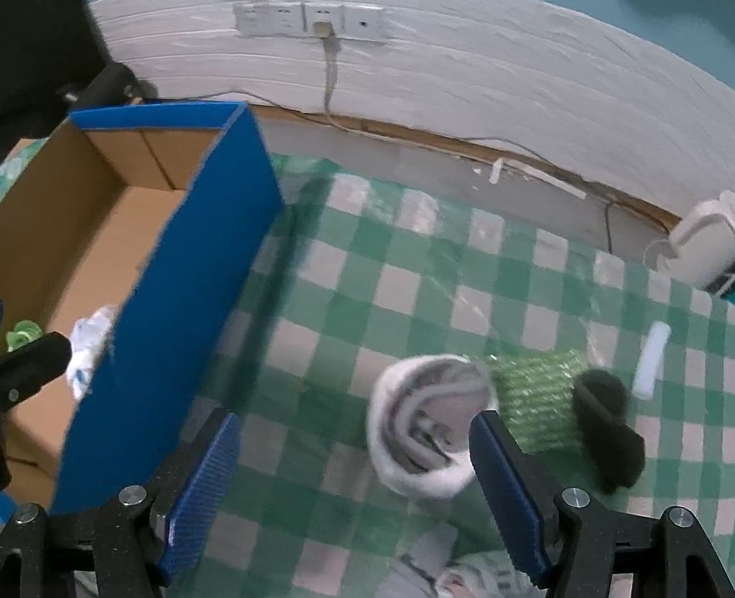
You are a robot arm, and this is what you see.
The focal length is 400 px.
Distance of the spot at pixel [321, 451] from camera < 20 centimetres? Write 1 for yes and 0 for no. 0
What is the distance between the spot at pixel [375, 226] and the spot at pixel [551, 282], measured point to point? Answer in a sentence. I get 15.1 centimetres.
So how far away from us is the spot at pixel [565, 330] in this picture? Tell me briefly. About 29.1 centimetres.
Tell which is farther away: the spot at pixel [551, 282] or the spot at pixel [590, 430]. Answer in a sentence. The spot at pixel [551, 282] sits farther back.
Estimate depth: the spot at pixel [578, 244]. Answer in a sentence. I'd say 30.4 centimetres.
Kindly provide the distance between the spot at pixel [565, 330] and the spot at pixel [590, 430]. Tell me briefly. Roughly 8.5 centimetres in a straight line.
